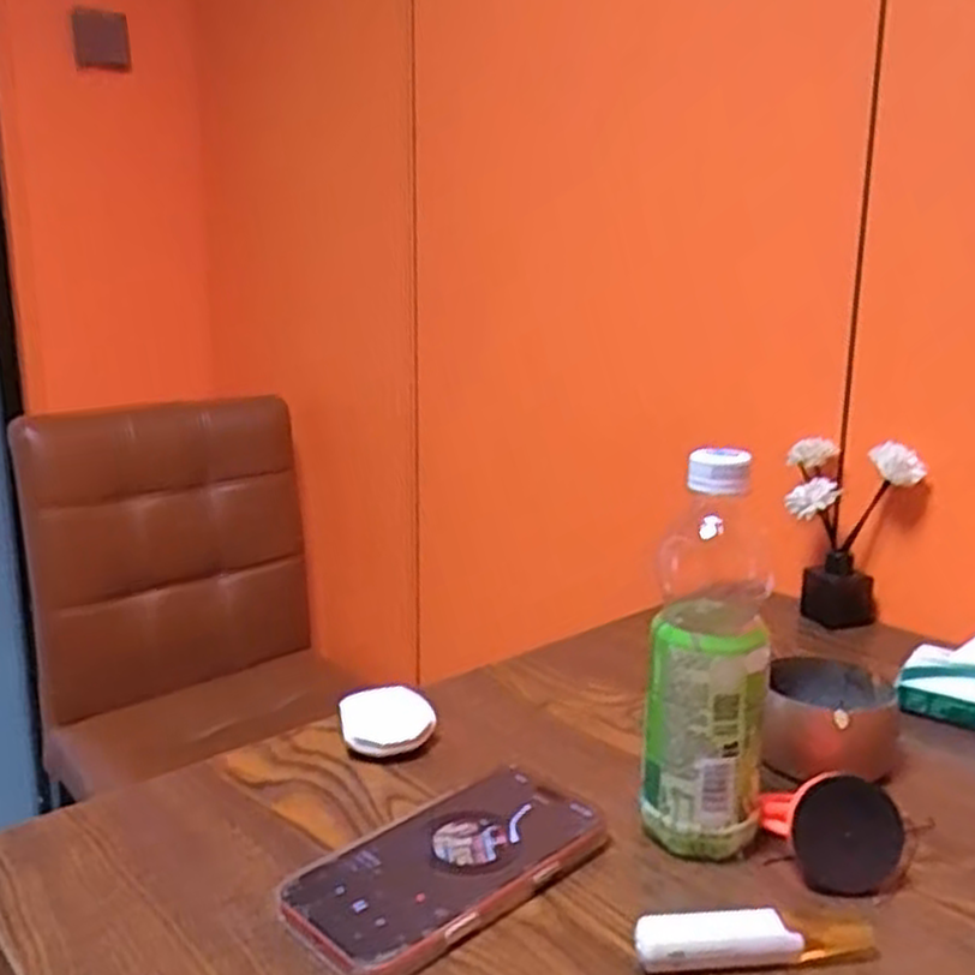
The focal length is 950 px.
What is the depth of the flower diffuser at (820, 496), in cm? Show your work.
Edge pixels: (826, 439), (828, 629)
Real size ~ 16.7 cm
Apparent size = sqrt((828 - 826)**2 + (629 - 439)**2) = 190 px
Depth = focal length * real size / apparent size = 950 * 16.7 / 190 = 83.5 cm
